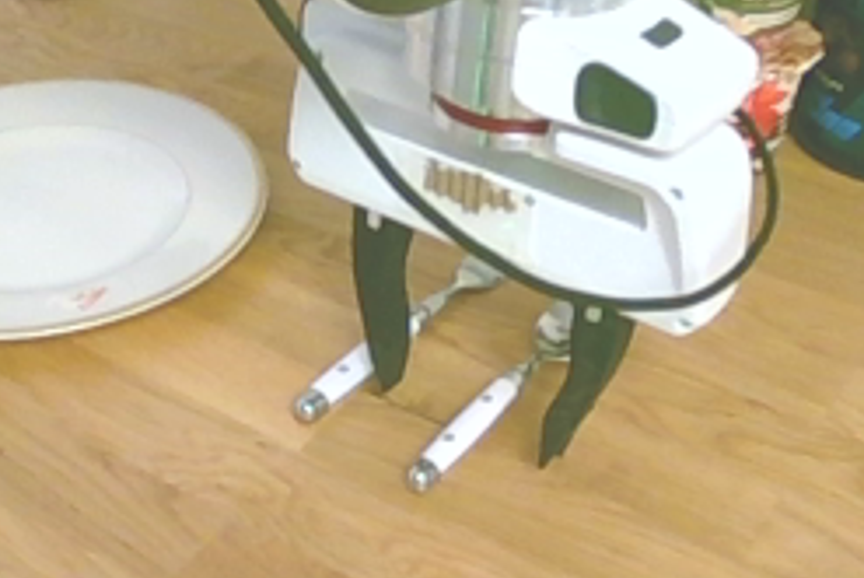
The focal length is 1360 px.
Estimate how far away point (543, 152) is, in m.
0.52
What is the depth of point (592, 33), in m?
0.47
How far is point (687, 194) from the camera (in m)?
0.48
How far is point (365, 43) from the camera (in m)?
0.55
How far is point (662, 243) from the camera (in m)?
0.50
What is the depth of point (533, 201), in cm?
52.9
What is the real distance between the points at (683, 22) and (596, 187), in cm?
6.7
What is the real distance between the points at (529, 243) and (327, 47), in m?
0.12
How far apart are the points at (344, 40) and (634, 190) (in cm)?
13.6
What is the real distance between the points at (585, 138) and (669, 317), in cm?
7.7
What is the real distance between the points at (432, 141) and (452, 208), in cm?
2.8
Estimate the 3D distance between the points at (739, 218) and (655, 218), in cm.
3.2
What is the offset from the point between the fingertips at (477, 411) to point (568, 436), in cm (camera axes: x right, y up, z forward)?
3.5, -0.8, -4.1
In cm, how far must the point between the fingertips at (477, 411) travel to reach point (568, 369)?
7.1
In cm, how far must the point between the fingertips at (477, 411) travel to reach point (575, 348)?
8.1
